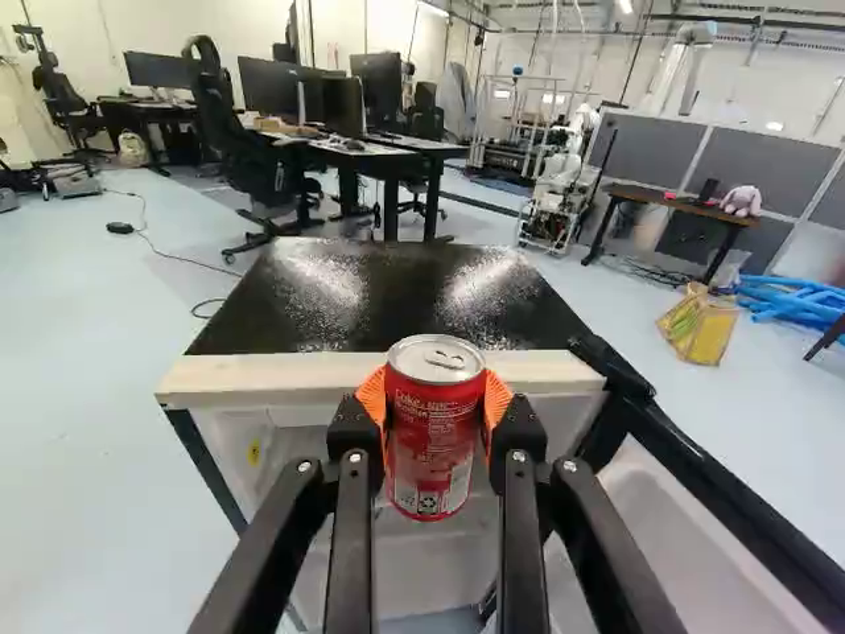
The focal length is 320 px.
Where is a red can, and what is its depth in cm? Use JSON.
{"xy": [435, 443], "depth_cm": 17.4}
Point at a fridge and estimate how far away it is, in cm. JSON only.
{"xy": [395, 295], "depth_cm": 46.0}
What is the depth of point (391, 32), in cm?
562.6
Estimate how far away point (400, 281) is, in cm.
49.5
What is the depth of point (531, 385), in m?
0.329
